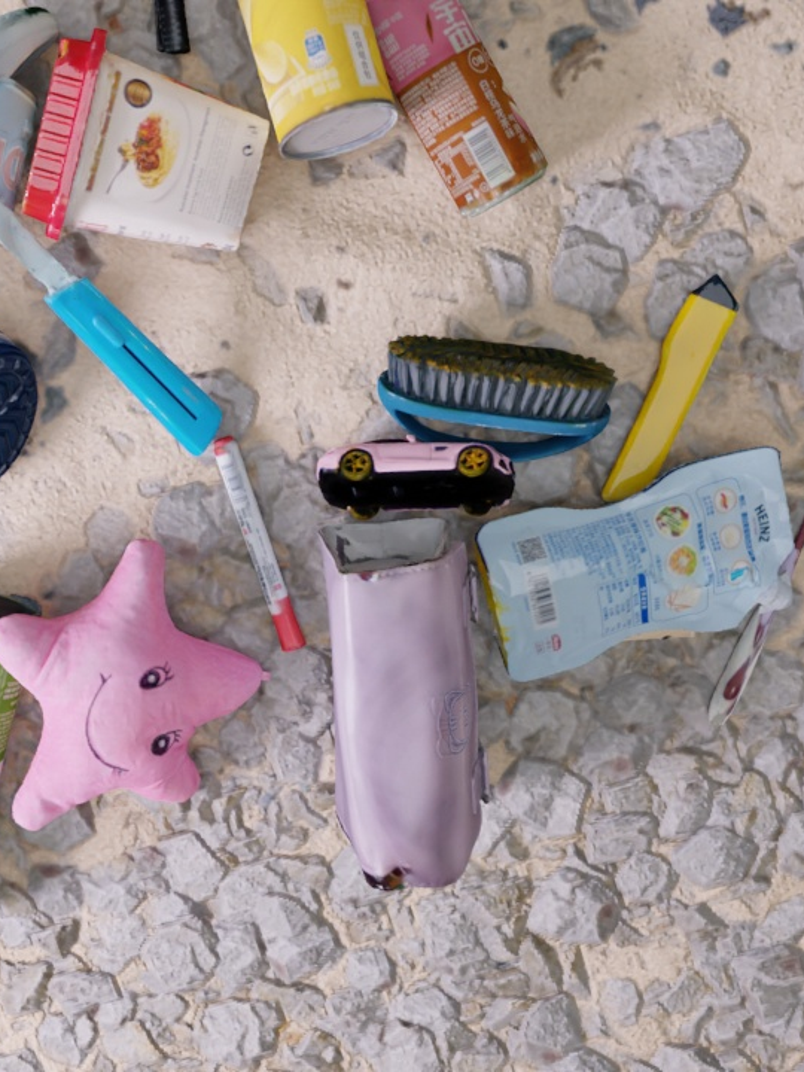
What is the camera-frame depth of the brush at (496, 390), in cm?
83.9
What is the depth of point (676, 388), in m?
0.843
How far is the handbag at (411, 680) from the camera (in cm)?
82.8
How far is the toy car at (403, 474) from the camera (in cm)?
84.5
